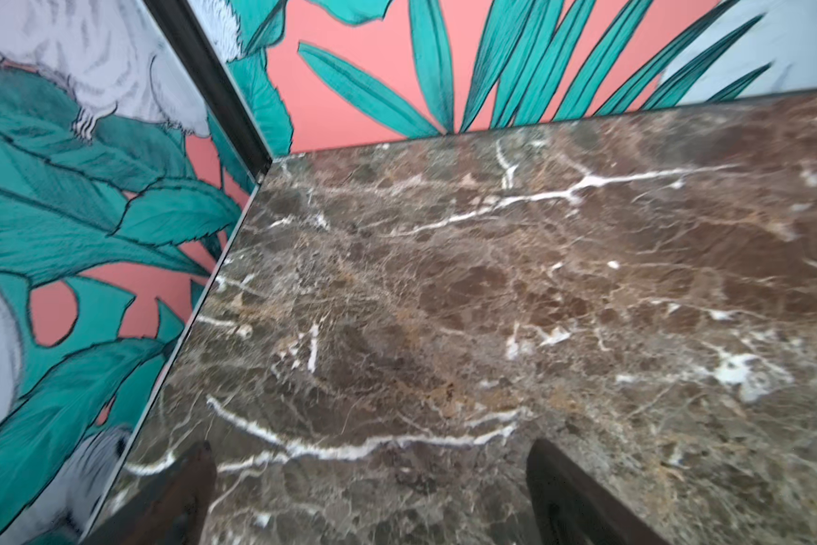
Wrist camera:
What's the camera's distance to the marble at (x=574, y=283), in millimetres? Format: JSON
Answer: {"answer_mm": 233}
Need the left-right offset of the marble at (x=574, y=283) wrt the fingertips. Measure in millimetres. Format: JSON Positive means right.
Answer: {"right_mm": 154}
